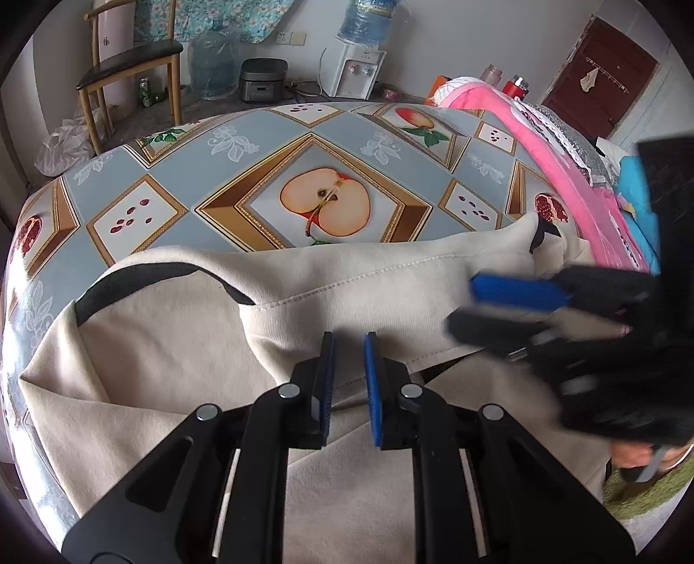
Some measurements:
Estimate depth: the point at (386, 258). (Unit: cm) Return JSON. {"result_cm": 13.3}
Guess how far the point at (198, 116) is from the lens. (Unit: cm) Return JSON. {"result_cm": 93.9}
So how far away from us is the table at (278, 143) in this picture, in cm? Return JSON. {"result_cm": 20.8}
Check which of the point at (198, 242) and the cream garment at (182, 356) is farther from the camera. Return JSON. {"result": "point at (198, 242)"}
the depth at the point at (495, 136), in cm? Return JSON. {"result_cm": 33.0}
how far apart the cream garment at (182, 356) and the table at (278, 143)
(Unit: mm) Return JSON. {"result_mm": 186}
